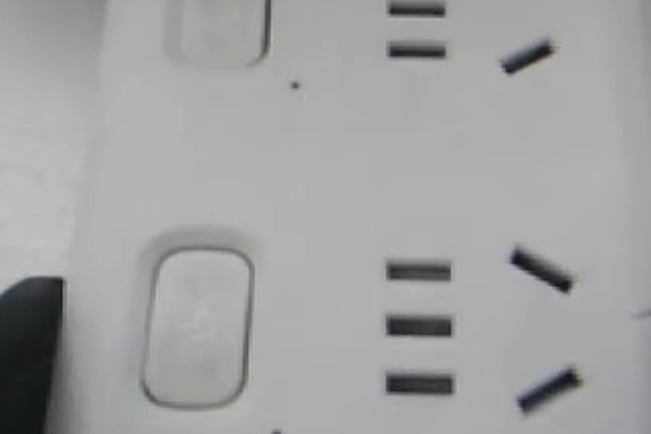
(1) If the power strip and the switch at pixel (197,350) were accidentally swapped, on which side of the switch would the power strip then be, right or left?
Solution: left
(2) Is the switch most distant from the right or left edge of the photo?
Solution: right
